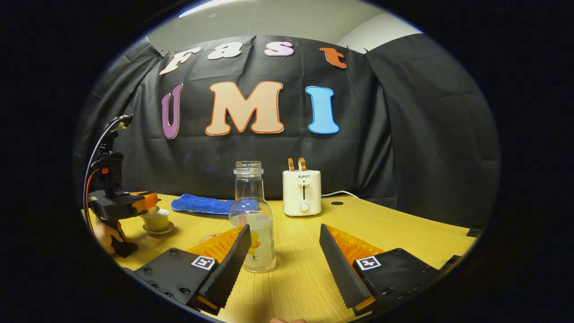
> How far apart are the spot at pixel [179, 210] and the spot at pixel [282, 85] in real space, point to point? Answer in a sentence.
Between the spot at pixel [179, 210] and the spot at pixel [282, 85], the distance is 33.7 in.
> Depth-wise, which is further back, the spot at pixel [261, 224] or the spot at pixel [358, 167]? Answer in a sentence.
Depth comparison of the spot at pixel [261, 224] and the spot at pixel [358, 167]: the farther is the spot at pixel [358, 167].
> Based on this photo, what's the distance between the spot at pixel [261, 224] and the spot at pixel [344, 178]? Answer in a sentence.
The estimated distance from the spot at pixel [344, 178] to the spot at pixel [261, 224] is 25.5 in.
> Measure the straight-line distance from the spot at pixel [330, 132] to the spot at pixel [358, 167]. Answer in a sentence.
The actual distance between the spot at pixel [330, 132] and the spot at pixel [358, 167] is close to 10.6 in.
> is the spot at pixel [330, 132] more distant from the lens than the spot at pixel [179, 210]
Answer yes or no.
Yes.
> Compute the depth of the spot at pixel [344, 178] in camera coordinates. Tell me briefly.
The spot at pixel [344, 178] sits 28.5 in from the camera.
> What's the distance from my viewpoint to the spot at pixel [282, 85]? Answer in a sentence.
The z-distance from the camera to the spot at pixel [282, 85] is 27.1 in.
